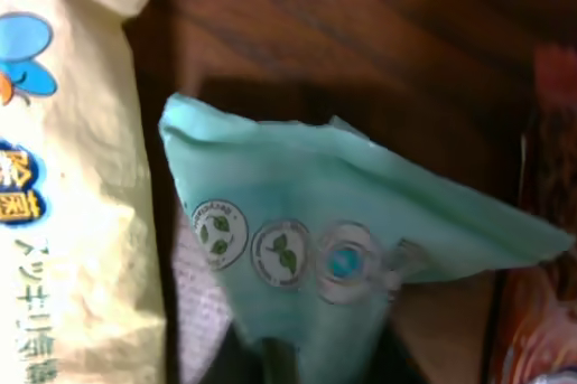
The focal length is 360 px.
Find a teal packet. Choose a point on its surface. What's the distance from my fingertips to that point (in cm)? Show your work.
Where the fingertips would meet: at (294, 333), depth ≈ 9.5 cm
Teal packet: at (328, 223), depth ≈ 7.4 cm
Forward = object depth - fingertip depth = 7.4 - 9.5 = -2.1 cm
Right of the fingertips ≈ 0.7 cm
Down from the fingertips ≈ -3.0 cm
Straight-line distance = sqrt(forward^2 + right^2 + down^2) = sqrt((-2.1)^2 + 0.7^2 + (-3.0)^2) = 3.7 cm
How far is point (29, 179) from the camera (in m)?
0.073
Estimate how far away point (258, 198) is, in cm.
7.7
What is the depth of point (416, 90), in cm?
9.4
